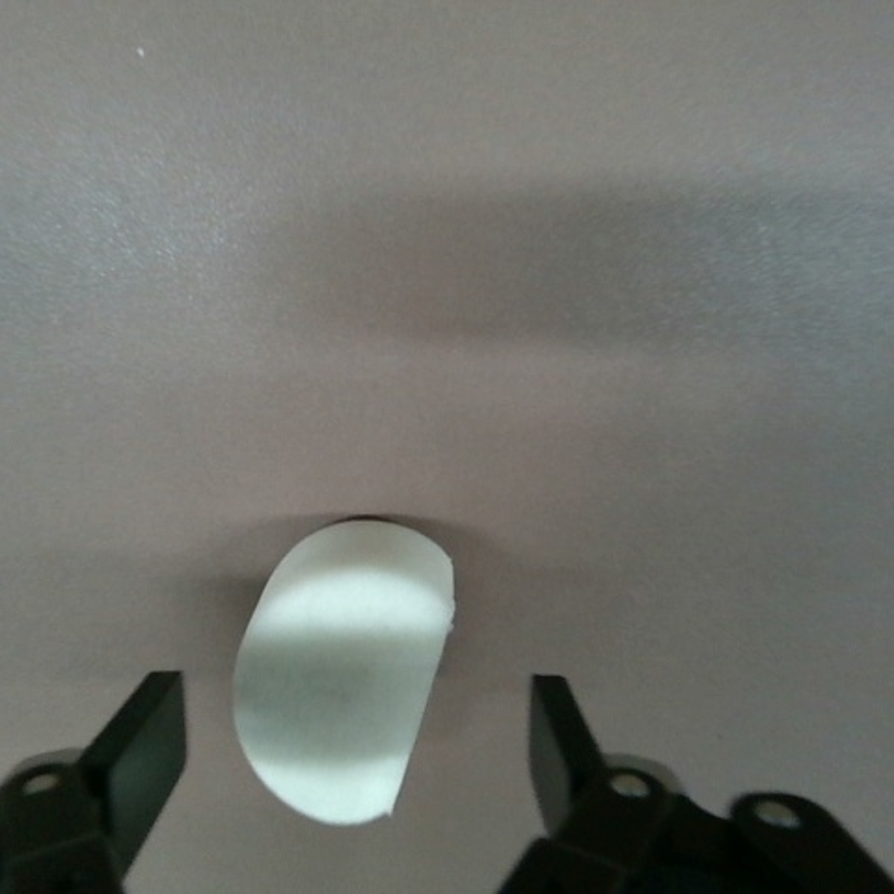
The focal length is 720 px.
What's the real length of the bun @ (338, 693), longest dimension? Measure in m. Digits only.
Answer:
0.065
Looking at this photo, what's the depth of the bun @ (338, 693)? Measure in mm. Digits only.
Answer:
150
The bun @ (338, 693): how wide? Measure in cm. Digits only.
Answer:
4.1
